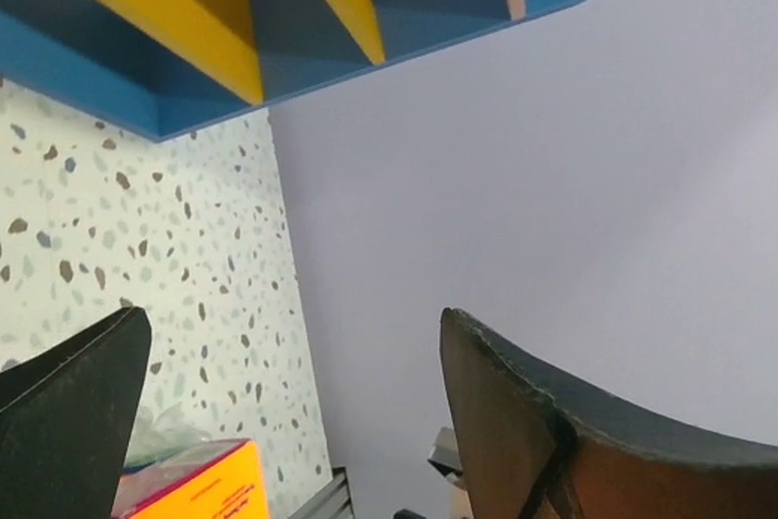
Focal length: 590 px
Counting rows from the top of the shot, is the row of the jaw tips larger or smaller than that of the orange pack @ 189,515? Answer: Smaller.
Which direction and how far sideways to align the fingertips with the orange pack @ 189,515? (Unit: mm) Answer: 47mm to the left.
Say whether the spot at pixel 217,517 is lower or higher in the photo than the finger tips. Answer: Lower.
